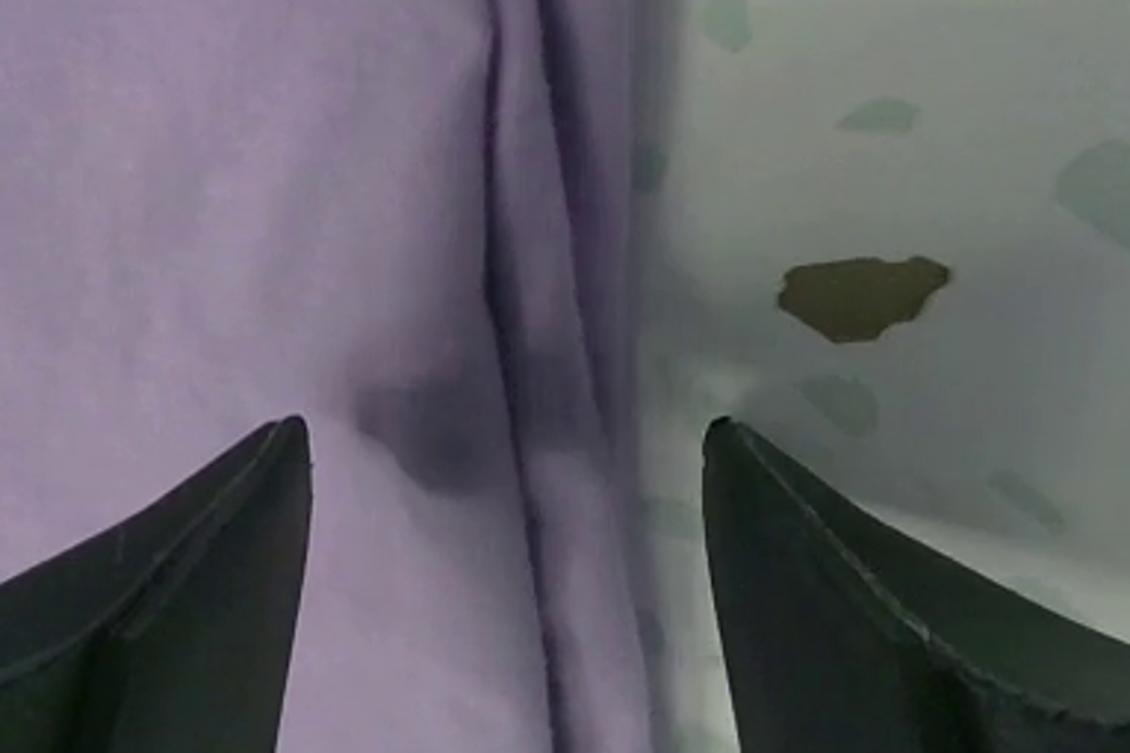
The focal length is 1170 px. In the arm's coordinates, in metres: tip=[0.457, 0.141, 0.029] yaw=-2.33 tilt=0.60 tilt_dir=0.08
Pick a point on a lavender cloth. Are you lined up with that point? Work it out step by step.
Lavender cloth: at (87, 45)
Where the gripper would land if it went straight down: (502, 447)
Gap right in the image ≈ -0.055 m
Gap up in the image ≈ 0.047 m
Image right, in the arm's axes = (cos(yaw), sin(yaw)) = (cos(-2.33), sin(-2.33)) = (-0.688, -0.725)
Image up, in the arm's axes = (-sin(yaw), cos(yaw)) = (0.725, -0.688)
Move = gap right · image right + gap up · image up = -0.055 · (-0.688, -0.725) + 0.047 · (0.725, -0.688) = (0.072, 0.008) m
Target = tip + move = (0.457, 0.141) + (0.072, 0.008) = (0.529, 0.149) m
Length of the move = √(0.072² + 0.008²) = 0.072 m
Lined up (within 0.02 m)? 0.072 ≥ 0.02, so no
